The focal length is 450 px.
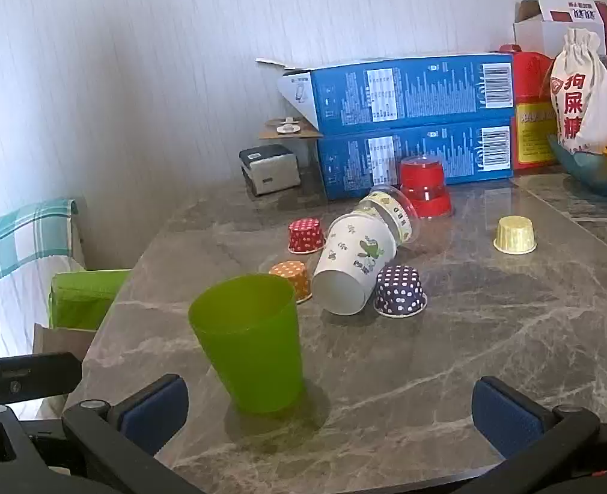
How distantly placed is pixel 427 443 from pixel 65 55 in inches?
38.70

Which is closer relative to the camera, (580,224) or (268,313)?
(268,313)

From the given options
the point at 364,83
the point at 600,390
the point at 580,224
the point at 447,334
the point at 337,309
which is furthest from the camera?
the point at 364,83

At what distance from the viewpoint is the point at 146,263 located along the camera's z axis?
0.61 metres

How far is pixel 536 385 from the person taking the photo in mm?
272

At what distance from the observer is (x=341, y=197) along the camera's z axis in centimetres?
69.3

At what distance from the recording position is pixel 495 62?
1.954 feet

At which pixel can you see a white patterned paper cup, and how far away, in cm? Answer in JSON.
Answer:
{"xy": [354, 263], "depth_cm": 38.4}

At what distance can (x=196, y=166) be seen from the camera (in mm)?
922

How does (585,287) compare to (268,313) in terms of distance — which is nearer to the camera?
(268,313)

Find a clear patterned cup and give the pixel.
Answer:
(391, 212)

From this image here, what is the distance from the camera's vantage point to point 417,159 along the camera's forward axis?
1.866 ft

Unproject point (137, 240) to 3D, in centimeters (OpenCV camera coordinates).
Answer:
(-38.1, -1.7, 98.1)

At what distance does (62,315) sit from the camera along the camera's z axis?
572 mm

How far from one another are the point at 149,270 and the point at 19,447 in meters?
0.55

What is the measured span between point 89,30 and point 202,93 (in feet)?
0.98

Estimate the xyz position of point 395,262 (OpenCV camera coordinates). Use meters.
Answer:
(0.099, 0.016, 0.480)

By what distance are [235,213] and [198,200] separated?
0.15 metres

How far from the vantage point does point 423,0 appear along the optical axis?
0.80 meters

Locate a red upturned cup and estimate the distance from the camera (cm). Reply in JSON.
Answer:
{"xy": [424, 188], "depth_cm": 55.8}
